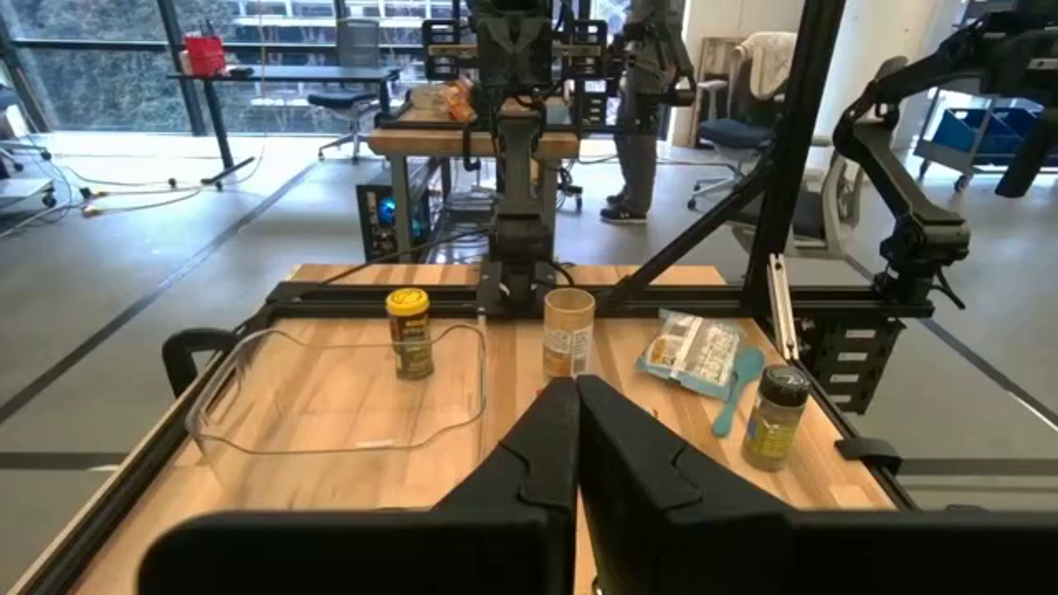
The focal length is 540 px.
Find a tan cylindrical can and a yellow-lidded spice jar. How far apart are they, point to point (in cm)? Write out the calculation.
Tan cylindrical can: pixel (567, 303), depth ~ 64.9 cm
Yellow-lidded spice jar: pixel (409, 299), depth ~ 64.2 cm
Offset in the image plane ~ 19.0 cm
Depth offset = 64.9 - 64.2 = 0.7 cm
Straight-line distance = sqrt(offset in the image plane**2 + depth offset**2) = sqrt(19.0**2 + 0.7**2) = 19.0 cm
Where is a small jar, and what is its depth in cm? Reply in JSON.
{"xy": [784, 380], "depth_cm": 50.8}
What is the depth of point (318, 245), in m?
3.177
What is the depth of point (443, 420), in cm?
61.0
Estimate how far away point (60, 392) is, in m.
1.996
